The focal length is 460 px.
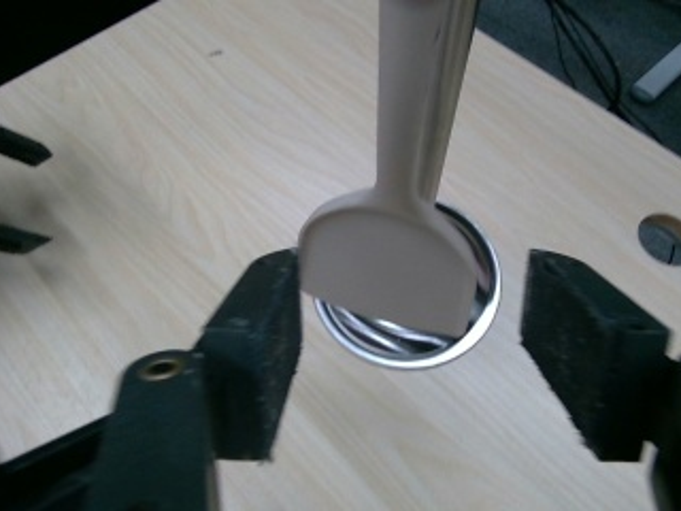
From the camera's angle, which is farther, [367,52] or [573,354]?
[367,52]

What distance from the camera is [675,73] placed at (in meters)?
1.223

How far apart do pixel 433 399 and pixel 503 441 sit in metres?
0.054

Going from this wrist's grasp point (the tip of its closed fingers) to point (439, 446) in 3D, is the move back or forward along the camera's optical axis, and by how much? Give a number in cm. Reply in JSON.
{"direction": "forward", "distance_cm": 19.4}

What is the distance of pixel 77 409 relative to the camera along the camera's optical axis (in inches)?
13.04

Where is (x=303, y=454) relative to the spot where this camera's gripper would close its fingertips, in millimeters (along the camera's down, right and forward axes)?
(124, -41, 197)

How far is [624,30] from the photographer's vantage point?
136.3 cm

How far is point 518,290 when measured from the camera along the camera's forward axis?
351mm

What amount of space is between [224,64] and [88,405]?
13.04 inches

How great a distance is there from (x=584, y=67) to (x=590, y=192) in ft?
3.791

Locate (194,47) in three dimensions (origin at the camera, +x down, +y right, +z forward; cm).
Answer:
(-21.3, -14.8, 48.3)

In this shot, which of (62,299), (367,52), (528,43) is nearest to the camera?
(62,299)

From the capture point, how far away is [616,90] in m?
1.256

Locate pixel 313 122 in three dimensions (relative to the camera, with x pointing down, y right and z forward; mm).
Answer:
(-124, -24, 432)

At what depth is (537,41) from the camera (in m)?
1.354

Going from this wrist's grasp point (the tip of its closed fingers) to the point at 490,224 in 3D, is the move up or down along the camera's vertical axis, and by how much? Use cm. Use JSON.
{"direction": "up", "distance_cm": 3.4}

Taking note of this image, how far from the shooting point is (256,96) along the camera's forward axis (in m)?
0.449

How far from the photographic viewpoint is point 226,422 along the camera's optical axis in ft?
0.249

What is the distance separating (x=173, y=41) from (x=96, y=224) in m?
0.218

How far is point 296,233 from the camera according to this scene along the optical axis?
1.257ft

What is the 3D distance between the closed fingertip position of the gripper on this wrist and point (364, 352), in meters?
0.232

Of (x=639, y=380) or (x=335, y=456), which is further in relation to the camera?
(x=335, y=456)

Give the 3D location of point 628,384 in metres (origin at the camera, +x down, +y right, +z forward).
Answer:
(0.020, 0.046, 0.069)

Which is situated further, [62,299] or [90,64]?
[90,64]

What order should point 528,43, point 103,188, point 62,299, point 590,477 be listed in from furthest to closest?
point 528,43, point 103,188, point 62,299, point 590,477

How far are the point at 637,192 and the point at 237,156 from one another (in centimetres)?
35.3

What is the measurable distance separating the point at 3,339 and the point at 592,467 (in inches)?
16.87
